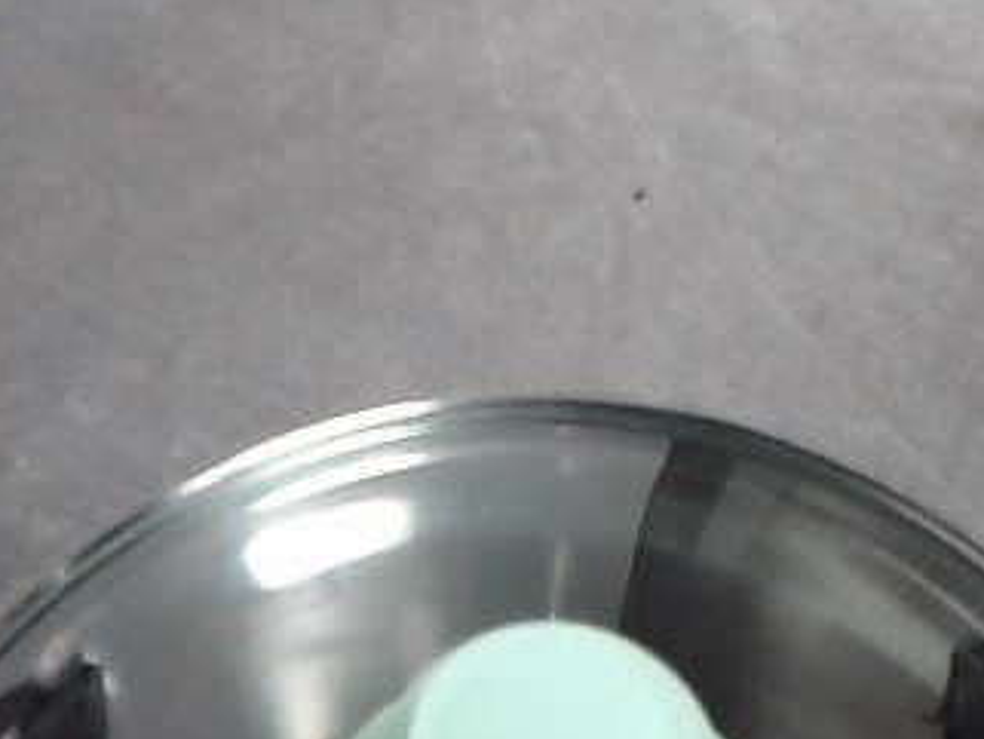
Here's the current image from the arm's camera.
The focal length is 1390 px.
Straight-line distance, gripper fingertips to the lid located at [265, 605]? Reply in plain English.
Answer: I'd put it at 7.4 centimeters.
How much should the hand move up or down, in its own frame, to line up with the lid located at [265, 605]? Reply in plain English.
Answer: The gripper should go 2.6 centimeters down.
